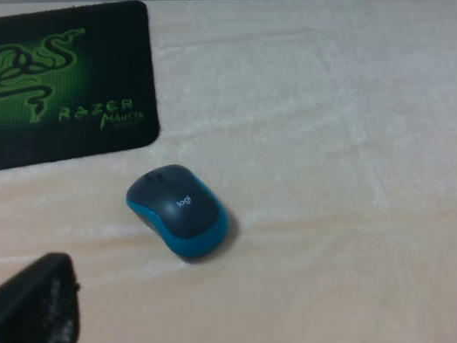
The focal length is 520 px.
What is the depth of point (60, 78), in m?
0.557
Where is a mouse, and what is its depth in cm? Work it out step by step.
Location: (169, 197)
Endpoints: (157, 233), (205, 186)
Size in the image = sqrt((205 - 157)^2 + (233 - 186)^2) = 67 px
True size ≈ 5.1 cm
Distance = focal length * true size / size in the image = 520 * 5.1 / 67 = 39.6 cm
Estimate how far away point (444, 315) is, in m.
0.368
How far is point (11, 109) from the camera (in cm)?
52.7
